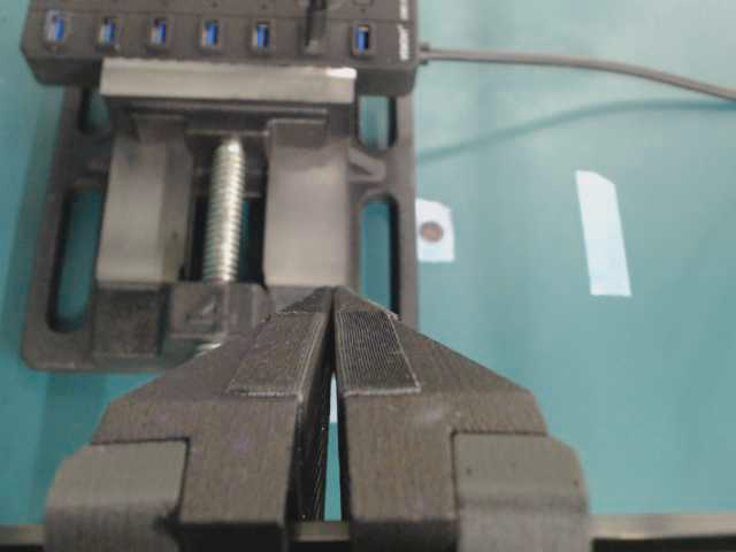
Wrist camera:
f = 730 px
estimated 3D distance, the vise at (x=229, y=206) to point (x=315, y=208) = 36 mm.
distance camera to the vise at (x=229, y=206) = 286 mm.
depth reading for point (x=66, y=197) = 318 mm.
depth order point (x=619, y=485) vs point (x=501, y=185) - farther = Point (x=501, y=185).
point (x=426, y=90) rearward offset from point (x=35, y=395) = 70 mm.
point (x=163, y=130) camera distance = 302 mm.
